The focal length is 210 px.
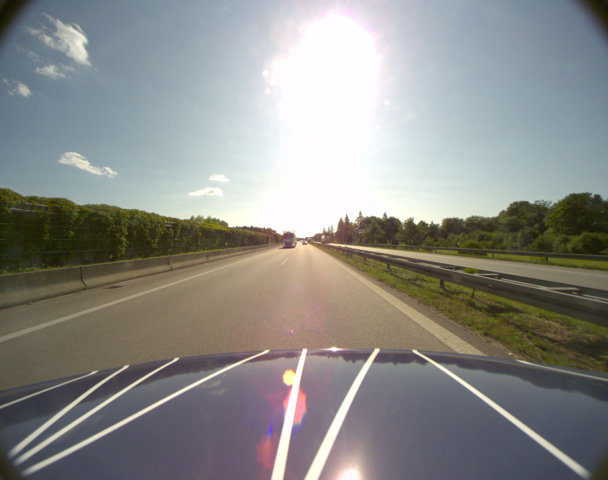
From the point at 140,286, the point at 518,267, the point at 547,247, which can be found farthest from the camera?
the point at 547,247

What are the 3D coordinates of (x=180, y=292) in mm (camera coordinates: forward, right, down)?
(7445, -4334, 1744)

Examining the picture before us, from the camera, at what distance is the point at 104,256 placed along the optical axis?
10.7 m

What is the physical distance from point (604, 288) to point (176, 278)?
16740mm

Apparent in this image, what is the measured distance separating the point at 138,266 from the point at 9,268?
3680mm

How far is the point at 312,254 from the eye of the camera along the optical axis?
2381cm

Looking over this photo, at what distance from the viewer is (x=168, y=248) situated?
49.9 feet

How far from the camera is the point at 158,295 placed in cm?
705

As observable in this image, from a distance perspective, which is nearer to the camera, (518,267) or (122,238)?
(122,238)

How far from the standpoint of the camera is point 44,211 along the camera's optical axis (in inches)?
316

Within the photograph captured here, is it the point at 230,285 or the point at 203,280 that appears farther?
the point at 203,280

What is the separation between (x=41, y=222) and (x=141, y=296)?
514 centimetres

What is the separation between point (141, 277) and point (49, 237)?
3428 millimetres

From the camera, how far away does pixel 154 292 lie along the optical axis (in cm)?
755

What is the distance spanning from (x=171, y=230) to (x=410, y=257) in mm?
19857

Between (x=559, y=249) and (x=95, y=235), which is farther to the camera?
(x=559, y=249)

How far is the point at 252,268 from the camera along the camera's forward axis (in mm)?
13517

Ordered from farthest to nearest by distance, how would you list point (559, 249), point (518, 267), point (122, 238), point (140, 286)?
1. point (559, 249)
2. point (518, 267)
3. point (122, 238)
4. point (140, 286)

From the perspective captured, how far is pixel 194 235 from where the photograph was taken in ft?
61.4

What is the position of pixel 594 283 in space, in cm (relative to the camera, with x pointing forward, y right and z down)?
(798, 1081, 154)

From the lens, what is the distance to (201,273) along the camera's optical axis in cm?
1203

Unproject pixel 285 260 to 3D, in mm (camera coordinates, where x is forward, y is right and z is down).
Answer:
(18479, -1712, 1517)

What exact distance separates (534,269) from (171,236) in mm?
22848
